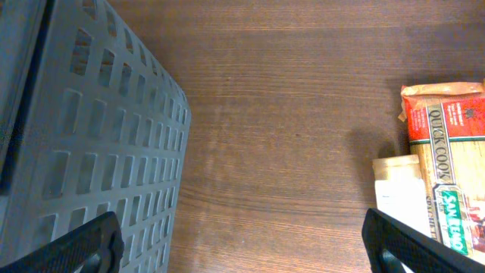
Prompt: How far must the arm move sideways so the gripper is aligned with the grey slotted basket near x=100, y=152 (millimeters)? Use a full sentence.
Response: Taken left-right from the claw, the grey slotted basket near x=100, y=152 is located 101 mm left.

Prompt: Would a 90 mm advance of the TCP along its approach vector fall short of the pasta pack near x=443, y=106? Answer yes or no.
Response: Yes

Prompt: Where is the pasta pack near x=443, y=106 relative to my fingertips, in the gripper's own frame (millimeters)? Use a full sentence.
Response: It's 238 mm right, 22 mm down and 206 mm forward in the gripper's frame.

